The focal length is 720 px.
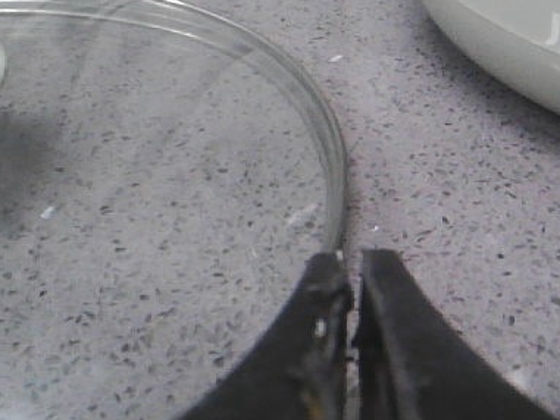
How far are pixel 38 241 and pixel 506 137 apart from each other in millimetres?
143

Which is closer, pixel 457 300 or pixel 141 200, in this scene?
pixel 457 300

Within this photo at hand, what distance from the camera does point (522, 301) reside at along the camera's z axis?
178mm

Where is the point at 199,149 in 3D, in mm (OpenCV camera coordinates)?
(-25, -19, 228)

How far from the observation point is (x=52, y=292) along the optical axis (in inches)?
7.25

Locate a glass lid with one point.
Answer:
[103, 178]

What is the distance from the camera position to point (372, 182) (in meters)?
0.21

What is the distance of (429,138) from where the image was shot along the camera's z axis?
0.23 m

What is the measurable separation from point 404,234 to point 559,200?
4.9 centimetres

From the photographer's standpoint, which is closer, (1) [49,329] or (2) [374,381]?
(2) [374,381]

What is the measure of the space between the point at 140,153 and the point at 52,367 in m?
0.08

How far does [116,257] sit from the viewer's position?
19.3 cm

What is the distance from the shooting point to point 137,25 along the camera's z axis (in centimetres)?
29.2

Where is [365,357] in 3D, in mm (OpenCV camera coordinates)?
(12, 21, 104)

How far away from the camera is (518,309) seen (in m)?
0.18

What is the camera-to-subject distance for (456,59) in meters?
0.27

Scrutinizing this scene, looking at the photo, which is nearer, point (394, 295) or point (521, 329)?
point (394, 295)

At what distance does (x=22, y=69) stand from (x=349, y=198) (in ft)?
0.44
